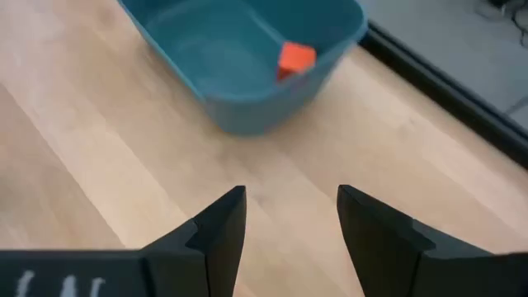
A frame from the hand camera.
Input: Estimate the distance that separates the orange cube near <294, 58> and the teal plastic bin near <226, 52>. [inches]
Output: Just about 3.1 inches.
